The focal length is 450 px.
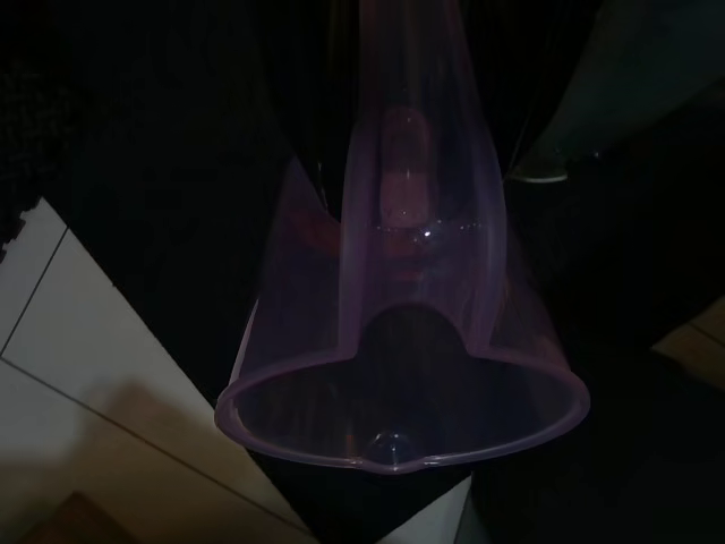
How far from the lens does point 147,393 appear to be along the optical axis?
2.235 ft

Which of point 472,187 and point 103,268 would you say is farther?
point 103,268

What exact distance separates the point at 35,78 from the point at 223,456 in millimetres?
589

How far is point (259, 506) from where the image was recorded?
709mm

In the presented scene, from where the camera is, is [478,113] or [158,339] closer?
[478,113]

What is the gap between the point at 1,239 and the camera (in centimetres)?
64.8

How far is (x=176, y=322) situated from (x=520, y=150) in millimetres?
671

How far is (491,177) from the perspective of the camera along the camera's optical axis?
0.249 ft

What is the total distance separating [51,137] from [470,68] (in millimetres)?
729

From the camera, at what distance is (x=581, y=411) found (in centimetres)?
13.4

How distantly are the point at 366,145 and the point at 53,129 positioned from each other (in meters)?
0.72

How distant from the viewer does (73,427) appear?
0.68 m

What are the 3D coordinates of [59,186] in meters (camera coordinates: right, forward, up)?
(-0.435, 0.638, 0.132)

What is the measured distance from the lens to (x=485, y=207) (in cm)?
7.6

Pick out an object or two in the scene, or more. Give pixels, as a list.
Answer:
- cup (402, 375)

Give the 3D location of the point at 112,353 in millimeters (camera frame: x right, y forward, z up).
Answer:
(-383, 683, -113)

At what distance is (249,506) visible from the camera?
70.6 cm
